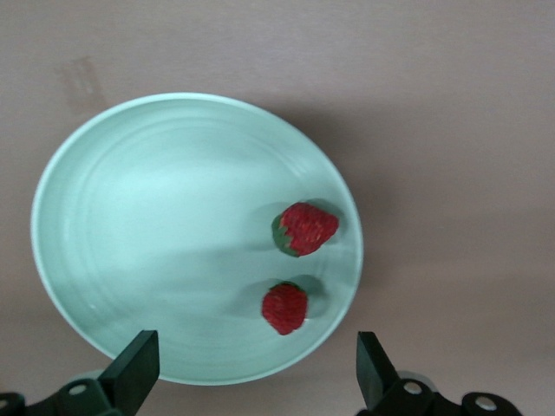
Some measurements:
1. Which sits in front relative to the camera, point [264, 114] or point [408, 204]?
point [264, 114]
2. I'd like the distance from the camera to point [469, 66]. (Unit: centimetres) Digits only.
19.7
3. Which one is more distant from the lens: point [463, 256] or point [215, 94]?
point [463, 256]
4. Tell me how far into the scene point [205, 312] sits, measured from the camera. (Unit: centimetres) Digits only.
24.3
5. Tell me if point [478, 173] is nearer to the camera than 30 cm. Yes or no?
yes
